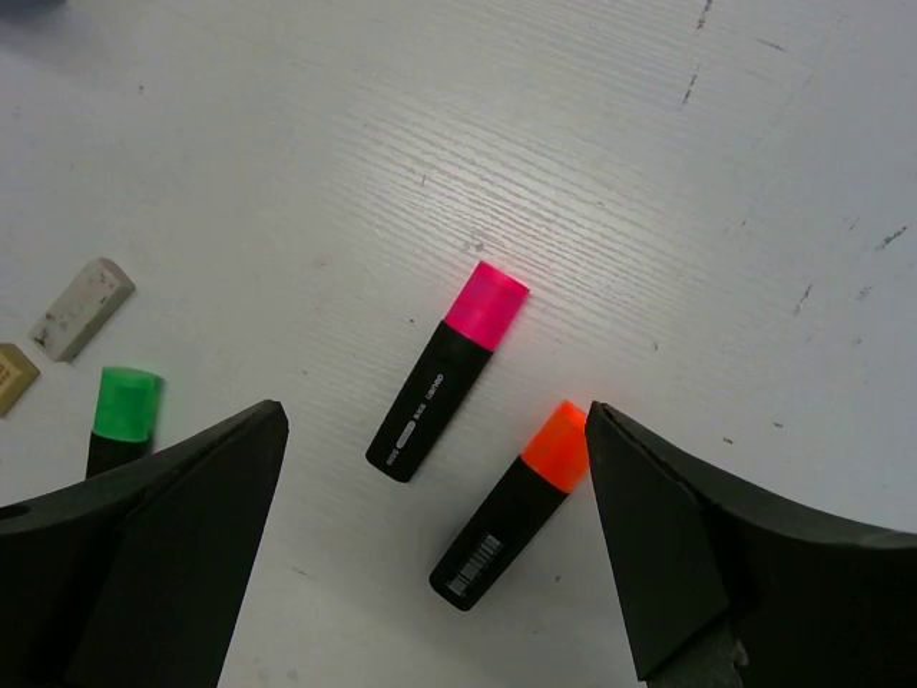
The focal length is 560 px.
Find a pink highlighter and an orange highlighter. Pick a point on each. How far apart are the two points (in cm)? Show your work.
Pink highlighter: at (447, 370), depth ≈ 24.6 cm
Orange highlighter: at (512, 505), depth ≈ 24.4 cm
Gap across the image ≈ 6.5 cm
Depth gap = 24.6 − 24.4 = 0.2 cm
Distance = √(gap across the image² + depth gap²) = √(6.5² + 0.2²) = 6.5 cm
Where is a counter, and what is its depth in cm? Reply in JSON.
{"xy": [688, 215], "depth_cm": 24.5}
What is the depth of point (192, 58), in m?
0.272
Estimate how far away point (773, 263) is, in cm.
24.0
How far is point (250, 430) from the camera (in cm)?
12.5
